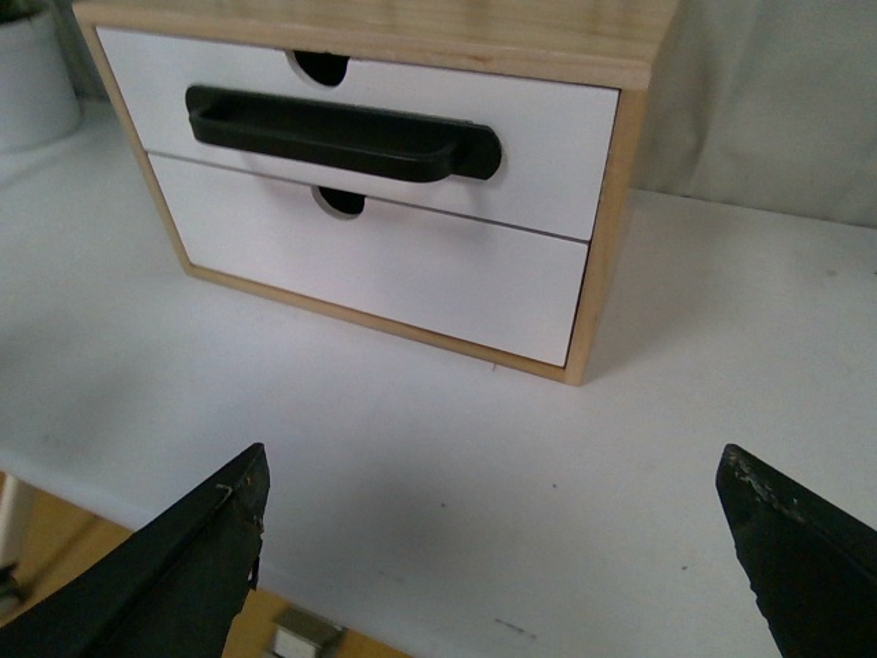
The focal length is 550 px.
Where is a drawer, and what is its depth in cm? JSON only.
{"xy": [552, 126], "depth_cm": 26.0}
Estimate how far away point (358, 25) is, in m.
0.28
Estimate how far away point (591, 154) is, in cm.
26.1
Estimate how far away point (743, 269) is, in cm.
47.8
